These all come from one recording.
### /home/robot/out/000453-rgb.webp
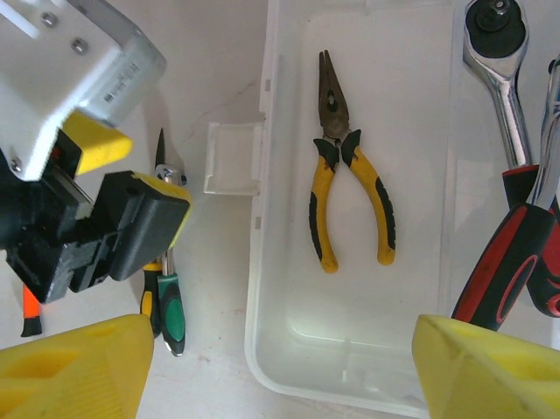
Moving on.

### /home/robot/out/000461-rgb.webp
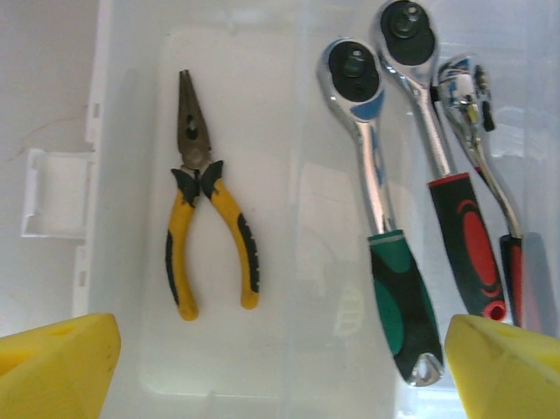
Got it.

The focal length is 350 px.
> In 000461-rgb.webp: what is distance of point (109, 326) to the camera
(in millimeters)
90 mm.
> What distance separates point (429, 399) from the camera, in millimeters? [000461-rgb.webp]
227 mm.
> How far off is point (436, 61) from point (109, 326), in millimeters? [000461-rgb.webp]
161 mm.
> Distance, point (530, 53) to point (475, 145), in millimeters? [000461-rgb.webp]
154 mm.
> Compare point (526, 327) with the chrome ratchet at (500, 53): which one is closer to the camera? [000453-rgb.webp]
The chrome ratchet at (500, 53).
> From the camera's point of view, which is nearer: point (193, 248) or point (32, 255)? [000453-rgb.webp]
Point (32, 255).
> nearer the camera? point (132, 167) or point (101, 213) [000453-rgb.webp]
Point (101, 213).
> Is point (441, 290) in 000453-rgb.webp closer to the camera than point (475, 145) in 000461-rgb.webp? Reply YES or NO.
NO.
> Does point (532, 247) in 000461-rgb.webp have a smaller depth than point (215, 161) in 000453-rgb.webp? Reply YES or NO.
YES.
